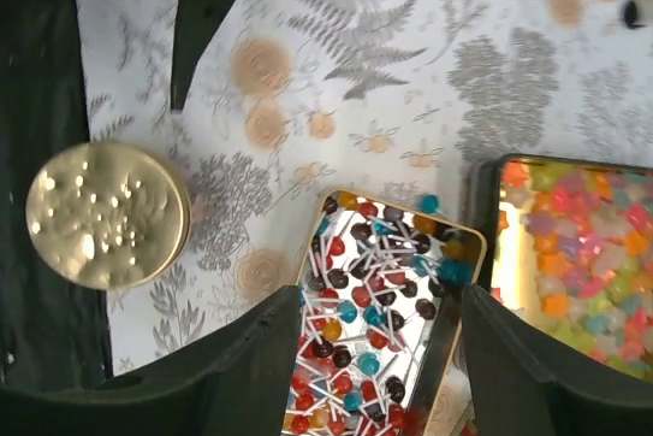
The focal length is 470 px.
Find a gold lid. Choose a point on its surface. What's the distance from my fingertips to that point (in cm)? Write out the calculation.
Where the fingertips would meet: pixel (380, 296), depth ≈ 14.9 cm
Gold lid: pixel (108, 206), depth ≈ 25.8 cm
Forward = object depth - fingertip depth = 25.8 - 14.9 = 10.9 cm
Right of the fingertips ≈ -15.1 cm
Down from the fingertips ≈ -3.5 cm
Straight-line distance = √(forward² + right² + down²) = √(10.9² + (-15.1)² + (-3.5)²) = 18.9 cm
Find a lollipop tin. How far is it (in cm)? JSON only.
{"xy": [386, 271], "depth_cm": 33.6}
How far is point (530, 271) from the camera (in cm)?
37.5
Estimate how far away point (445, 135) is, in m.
0.357
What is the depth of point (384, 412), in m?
0.353
